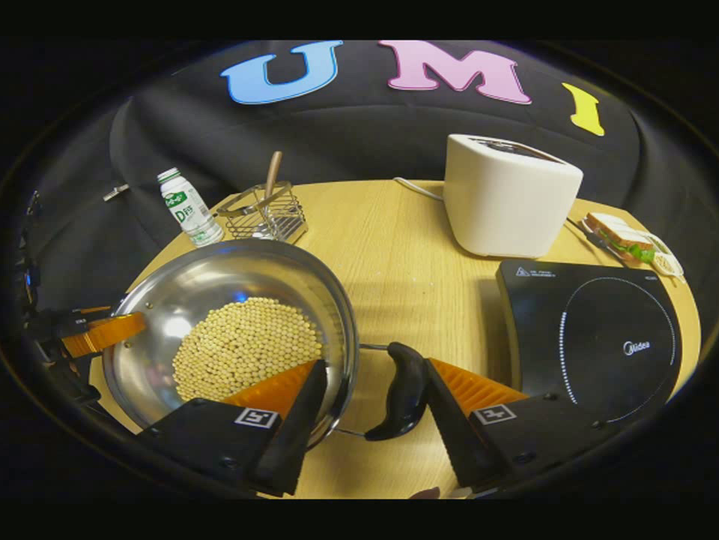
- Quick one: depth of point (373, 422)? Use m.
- 0.142 m
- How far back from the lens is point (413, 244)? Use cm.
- 30.1 cm
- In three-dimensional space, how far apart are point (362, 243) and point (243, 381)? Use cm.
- 24.6 cm
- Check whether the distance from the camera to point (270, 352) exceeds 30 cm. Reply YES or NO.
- NO
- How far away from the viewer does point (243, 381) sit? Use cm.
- 15.3 cm
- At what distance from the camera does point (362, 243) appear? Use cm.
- 31.8 cm
